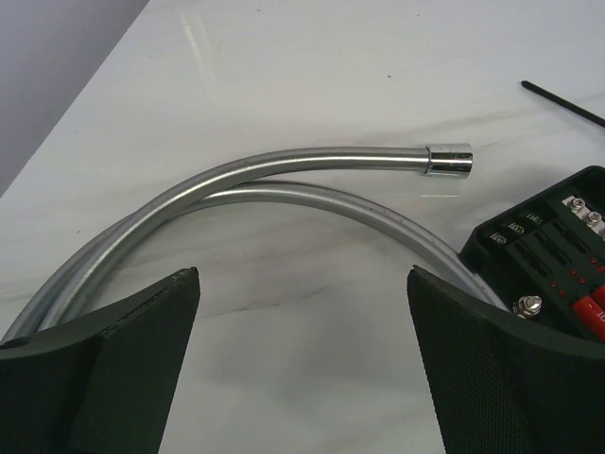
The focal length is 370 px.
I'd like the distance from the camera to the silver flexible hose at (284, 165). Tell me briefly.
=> 23.3cm.
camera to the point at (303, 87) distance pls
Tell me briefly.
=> Roughly 30.2cm.
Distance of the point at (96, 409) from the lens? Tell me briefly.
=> The camera is 7.9cm from the point at (96, 409).
